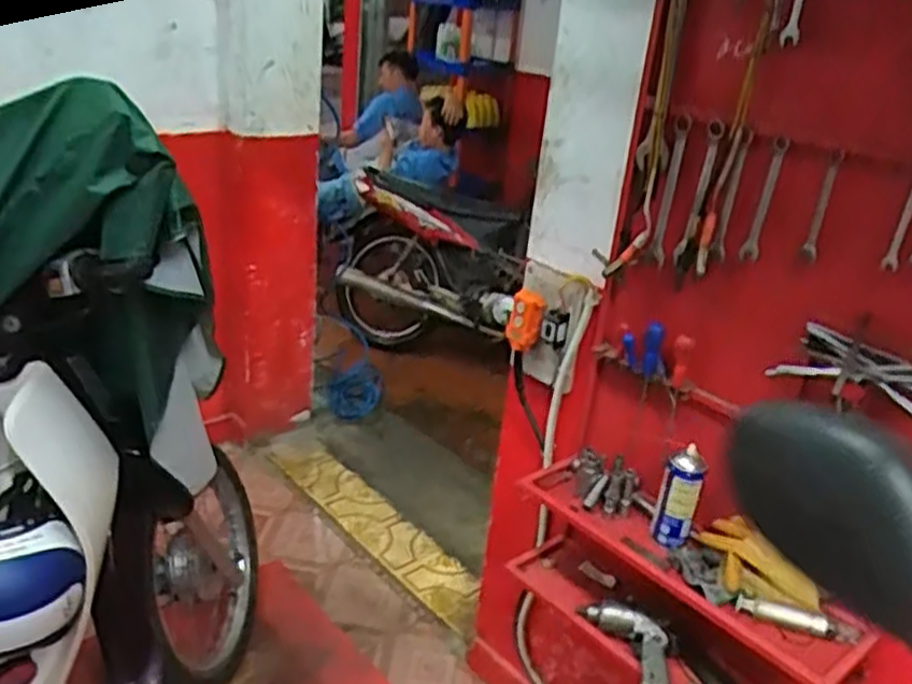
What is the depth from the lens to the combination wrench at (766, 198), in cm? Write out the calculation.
Edges: (781, 136), (746, 260)
True size across the line of sight ≈ 18.7 cm
Apparent size = sqrt((781 - 746)^2 + (260 - 136)^2) = 129 px
Focal length ≈ 810 px
Depth = focal length * true size / apparent size = 810 * 18.7 / 129 = 117.4 cm
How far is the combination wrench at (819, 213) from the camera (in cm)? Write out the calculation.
Edges: (838, 151), (807, 261)
True size across the line of sight ≈ 15.6 cm
Apparent size = sqrt((838 - 807)^2 + (261 - 151)^2) = 114 px
Depth = focal length * true size / apparent size = 810 * 15.6 / 114 = 110.8 cm
